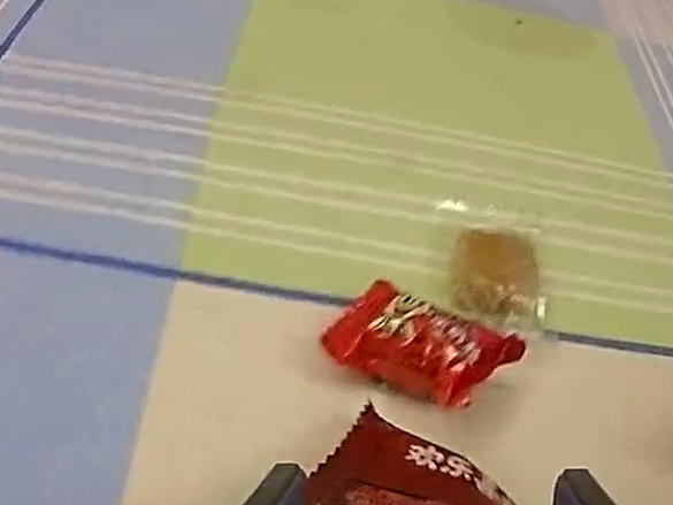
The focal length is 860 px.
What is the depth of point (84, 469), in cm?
16.4
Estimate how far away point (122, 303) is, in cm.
19.5
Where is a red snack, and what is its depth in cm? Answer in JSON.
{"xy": [399, 341], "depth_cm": 19.1}
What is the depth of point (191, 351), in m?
0.191
